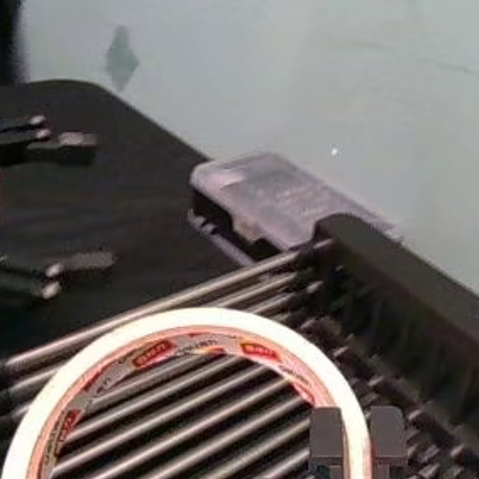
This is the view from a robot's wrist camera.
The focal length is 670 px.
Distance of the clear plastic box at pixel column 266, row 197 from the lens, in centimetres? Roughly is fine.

52

